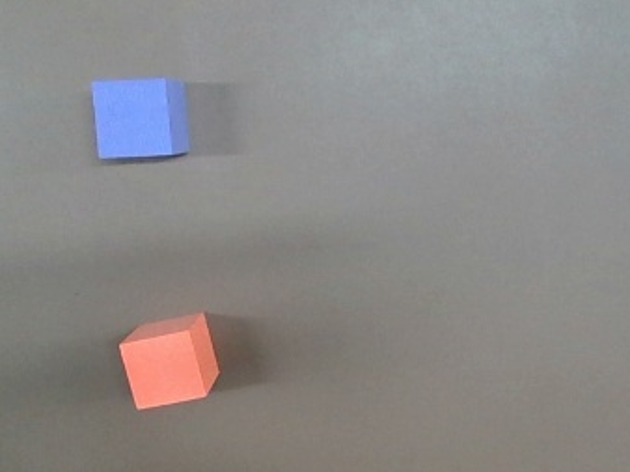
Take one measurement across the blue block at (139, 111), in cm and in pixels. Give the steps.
True size ≈ 5.8 cm
Opposite edges: (138, 81), (141, 155)
Size in pixels = sqrt((141 - 138)^2 + (155 - 81)^2) = 74 px
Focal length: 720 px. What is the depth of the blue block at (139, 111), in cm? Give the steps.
Depth = focal length * true size / size in pixels = 720 * 5.8 / 74 = 56.4 cm
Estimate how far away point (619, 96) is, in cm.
62.0
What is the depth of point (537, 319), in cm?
66.3
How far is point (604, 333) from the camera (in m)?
0.664
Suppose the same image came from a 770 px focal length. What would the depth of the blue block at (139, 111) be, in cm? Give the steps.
Depth = focal length * true size / size in pixels = 770 * 5.8 / 74 = 60.4 cm
